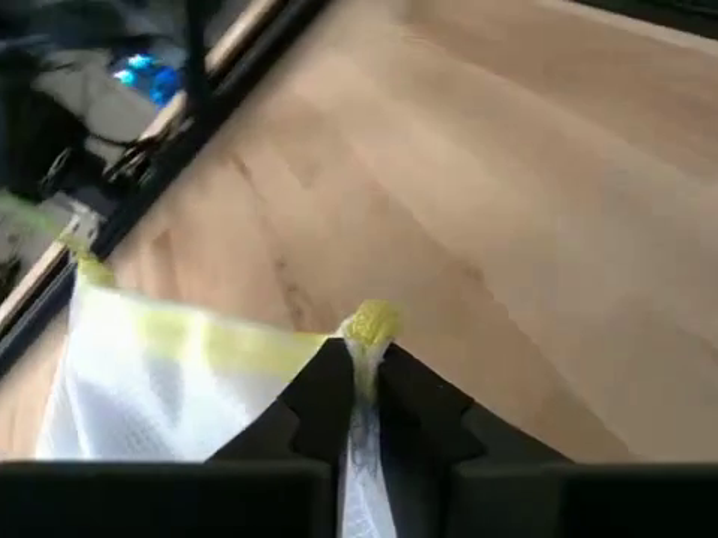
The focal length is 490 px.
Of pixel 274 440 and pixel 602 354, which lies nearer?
pixel 274 440

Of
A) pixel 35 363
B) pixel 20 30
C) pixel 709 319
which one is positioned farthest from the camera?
pixel 35 363

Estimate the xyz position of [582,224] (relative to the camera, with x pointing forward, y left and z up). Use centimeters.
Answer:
(21.4, -9.5, 1.9)

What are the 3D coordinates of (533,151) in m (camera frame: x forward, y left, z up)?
(0.247, -0.085, 0.058)

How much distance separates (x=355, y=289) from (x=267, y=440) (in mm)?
216

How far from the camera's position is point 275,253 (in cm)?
33.4

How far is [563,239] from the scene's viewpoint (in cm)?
21.6

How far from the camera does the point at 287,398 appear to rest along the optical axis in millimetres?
72

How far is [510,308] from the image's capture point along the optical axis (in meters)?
0.216

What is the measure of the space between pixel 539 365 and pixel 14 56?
0.949ft

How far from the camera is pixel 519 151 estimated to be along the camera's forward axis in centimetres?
25.1

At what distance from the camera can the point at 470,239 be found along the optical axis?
244 mm

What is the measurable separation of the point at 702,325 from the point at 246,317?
0.800ft

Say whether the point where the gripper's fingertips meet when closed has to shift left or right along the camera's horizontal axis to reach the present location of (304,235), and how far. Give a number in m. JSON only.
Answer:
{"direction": "left", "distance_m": 0.039}

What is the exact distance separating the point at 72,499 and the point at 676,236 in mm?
212

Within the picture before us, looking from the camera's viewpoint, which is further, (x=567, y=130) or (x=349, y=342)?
(x=567, y=130)

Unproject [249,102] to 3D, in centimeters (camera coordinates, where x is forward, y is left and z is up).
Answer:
(47.1, 10.9, 16.4)

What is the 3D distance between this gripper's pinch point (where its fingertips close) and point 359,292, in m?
0.163

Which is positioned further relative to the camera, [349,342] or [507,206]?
[507,206]

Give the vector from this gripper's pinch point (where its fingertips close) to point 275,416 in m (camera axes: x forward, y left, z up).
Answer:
(-0.043, 0.013, 0.000)

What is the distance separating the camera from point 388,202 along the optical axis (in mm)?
291

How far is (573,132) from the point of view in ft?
0.780

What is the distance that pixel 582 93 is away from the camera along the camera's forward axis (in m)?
0.244

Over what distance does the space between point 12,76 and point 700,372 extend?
1.088ft

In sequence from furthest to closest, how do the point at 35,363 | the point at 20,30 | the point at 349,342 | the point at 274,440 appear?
the point at 35,363 > the point at 20,30 > the point at 349,342 > the point at 274,440

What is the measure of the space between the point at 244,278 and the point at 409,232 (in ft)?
0.440

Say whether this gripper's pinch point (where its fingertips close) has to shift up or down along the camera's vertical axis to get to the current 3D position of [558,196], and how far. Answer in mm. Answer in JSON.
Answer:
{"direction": "up", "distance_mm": 53}
